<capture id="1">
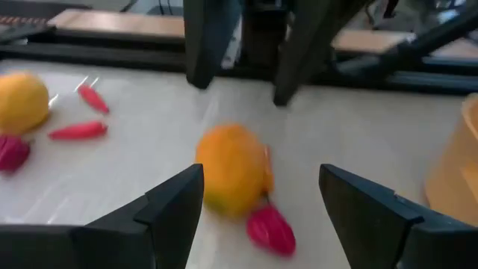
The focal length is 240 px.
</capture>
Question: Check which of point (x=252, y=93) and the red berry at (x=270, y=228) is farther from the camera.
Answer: point (x=252, y=93)

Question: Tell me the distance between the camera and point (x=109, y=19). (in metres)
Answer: 0.394

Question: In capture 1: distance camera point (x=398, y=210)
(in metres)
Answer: 0.065

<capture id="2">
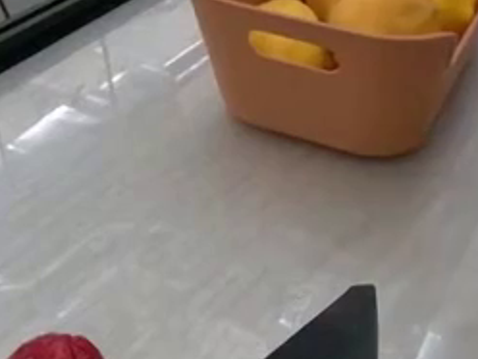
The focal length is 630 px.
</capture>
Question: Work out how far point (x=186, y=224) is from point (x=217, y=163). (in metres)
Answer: 0.048

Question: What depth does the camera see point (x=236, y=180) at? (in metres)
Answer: 0.336

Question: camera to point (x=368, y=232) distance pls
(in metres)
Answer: 0.297

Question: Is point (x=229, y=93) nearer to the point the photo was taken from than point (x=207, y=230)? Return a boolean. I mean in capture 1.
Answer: False

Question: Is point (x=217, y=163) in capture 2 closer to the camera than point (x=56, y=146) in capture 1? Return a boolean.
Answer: False

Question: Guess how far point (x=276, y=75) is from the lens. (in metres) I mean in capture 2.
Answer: 0.325

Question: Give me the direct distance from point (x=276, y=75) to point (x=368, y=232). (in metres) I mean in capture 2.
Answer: 0.093

